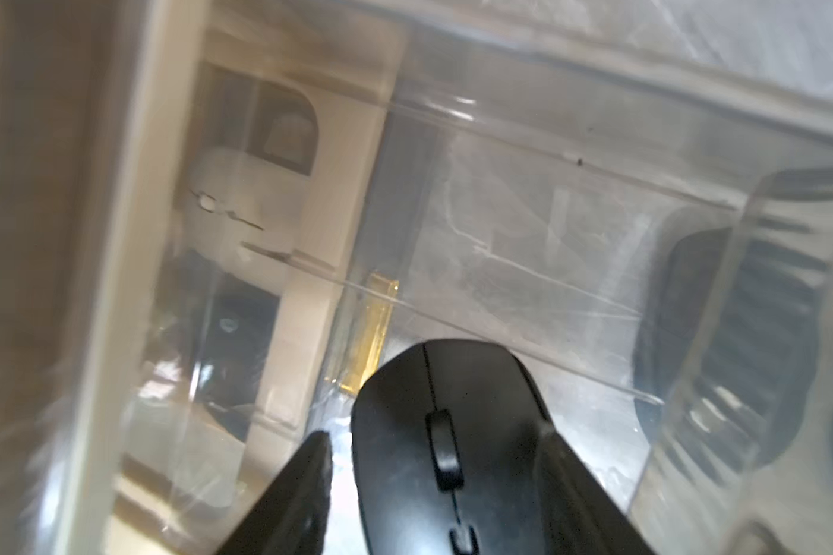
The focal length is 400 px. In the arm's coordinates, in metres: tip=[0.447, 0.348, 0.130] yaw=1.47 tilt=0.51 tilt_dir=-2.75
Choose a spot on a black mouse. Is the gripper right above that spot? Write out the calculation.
Black mouse: pixel (507, 503)
Where the gripper would land: (490, 327)
Gap right in the image ≈ 0.017 m
Gap up in the image ≈ -0.015 m
Image right, in the arm's axes = (cos(yaw), sin(yaw)) = (cos(1.47), sin(1.47)) = (0.101, 0.995)
Image up, in the arm's axes = (-sin(yaw), cos(yaw)) = (-0.995, 0.101)
Move = gap right × image right + gap up × image up = 0.017 × (0.101, 0.995) + (-0.015) × (-0.995, 0.101) = (0.017, 0.015) m
New position = tip + move = (0.447, 0.348) + (0.017, 0.015) = (0.464, 0.363) m
Length of the move = √(0.017² + 0.015²) = 0.023 m
Lined up (within 0.02 m)? 0.023 ≥ 0.02, so no
